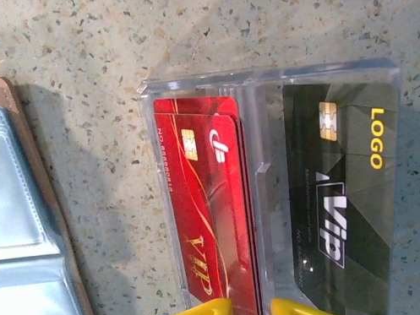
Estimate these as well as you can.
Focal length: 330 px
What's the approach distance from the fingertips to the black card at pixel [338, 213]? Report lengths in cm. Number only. 2.1
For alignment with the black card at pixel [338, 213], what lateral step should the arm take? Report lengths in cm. right by 2.7
